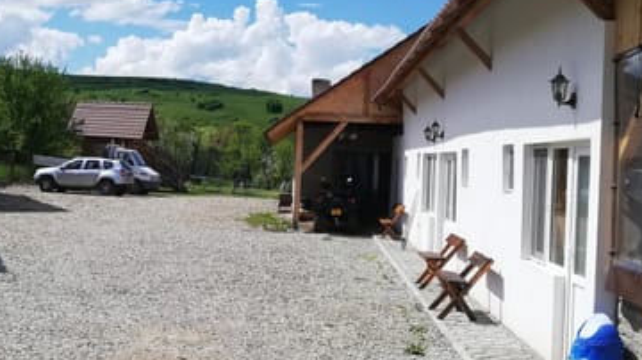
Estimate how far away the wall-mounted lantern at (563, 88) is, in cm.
725.8
